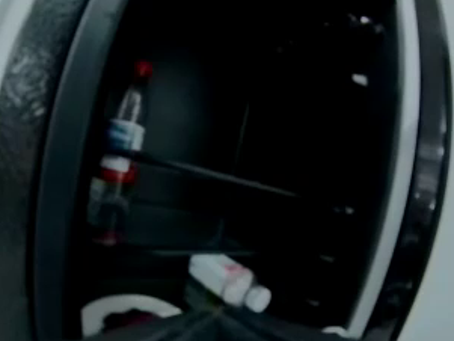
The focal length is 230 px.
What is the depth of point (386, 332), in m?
0.233
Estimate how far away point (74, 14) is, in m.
0.063
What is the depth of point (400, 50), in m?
0.236
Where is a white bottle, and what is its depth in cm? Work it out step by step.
Position in the image: (220, 273)
Endpoints: (219, 297), (239, 265)
Size in pixels = sqrt((239 - 219)^2 + (297 - 265)^2) = 38 px
Physical size ≈ 6.7 cm
Depth = focal length * physical size / size in pixels = 230 * 6.7 / 38 = 40.6 cm
